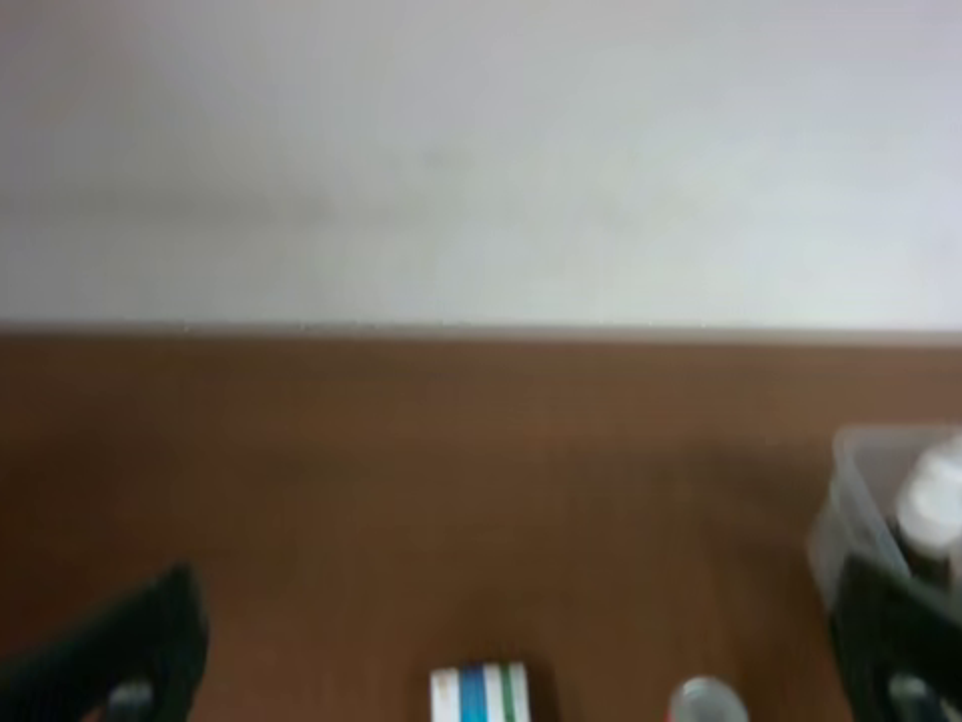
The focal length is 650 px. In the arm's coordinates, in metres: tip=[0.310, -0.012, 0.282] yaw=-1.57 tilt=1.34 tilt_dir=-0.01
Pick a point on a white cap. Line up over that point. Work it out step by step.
White cap: pixel (934, 512)
Going straight down, the gripper lands: below the picture
Error right in the picture: about 0.216 m
Error up in the picture: about 0.158 m
Picture right, in the arm's axes = (cos(yaw), sin(yaw)) = (cos(-1.57), sin(-1.57)) = (0.001, -1.000)
Picture up, in the arm's axes = (-sin(yaw), cos(yaw)) = (1.000, 0.001)
Move = error right * picture right + error up * picture up = 0.216 * (0.001, -1.000) + 0.158 * (1.000, 0.001) = (0.158, -0.216) m
New position = tip + move = (0.310, -0.012) + (0.158, -0.216) = (0.468, -0.228) m
Distance to move = sqrt(0.158^2 + (-0.216)^2) = 0.268 m
Lined up already (within 0.02 m)? 0.268 >= 0.02, so no
